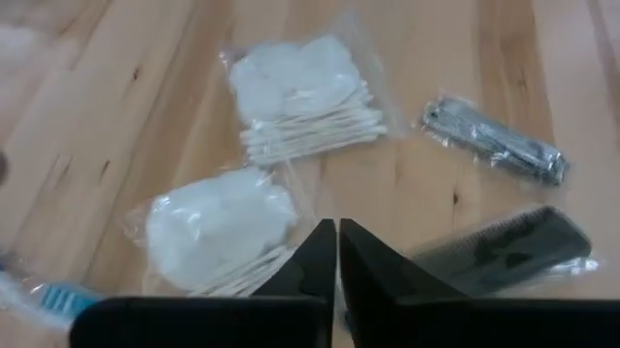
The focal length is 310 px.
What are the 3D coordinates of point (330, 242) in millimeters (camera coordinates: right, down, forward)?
(5, 18, 85)

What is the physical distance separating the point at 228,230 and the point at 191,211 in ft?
0.069

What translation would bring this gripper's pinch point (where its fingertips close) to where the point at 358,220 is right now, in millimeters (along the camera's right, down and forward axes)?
(15, 5, 62)

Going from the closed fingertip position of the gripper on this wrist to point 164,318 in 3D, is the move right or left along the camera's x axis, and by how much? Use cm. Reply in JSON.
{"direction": "left", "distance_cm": 2.6}

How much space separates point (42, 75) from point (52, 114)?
0.043 metres

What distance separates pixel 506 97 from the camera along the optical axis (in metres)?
0.195

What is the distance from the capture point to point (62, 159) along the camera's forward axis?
0.205 m

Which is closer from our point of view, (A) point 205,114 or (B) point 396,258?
(B) point 396,258

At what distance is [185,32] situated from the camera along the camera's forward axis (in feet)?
0.794

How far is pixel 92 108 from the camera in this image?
220mm

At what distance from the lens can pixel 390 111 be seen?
19.7 cm

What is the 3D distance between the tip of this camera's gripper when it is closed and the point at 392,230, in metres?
0.067

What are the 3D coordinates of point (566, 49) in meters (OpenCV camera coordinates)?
(0.168, -0.084, 0.205)

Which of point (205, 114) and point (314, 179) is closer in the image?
point (314, 179)

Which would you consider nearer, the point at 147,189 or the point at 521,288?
the point at 521,288

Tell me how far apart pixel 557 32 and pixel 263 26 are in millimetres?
206

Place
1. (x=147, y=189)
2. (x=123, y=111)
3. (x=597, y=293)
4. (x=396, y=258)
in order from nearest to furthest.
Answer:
(x=396, y=258)
(x=597, y=293)
(x=147, y=189)
(x=123, y=111)

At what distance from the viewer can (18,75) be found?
239 millimetres

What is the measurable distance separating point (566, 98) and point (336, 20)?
16.0cm

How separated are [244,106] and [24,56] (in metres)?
0.203

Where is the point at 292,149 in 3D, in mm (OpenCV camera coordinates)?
(-11, -16, 180)

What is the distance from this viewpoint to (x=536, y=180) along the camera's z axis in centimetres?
17.2

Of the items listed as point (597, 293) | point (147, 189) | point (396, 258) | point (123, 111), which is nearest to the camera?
point (396, 258)

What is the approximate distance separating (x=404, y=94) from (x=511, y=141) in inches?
2.66

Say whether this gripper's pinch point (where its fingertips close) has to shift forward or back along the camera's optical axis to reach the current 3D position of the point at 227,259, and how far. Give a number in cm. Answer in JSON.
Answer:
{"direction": "forward", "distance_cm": 4.6}

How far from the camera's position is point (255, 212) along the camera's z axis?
0.161 metres

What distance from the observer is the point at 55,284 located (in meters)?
0.168
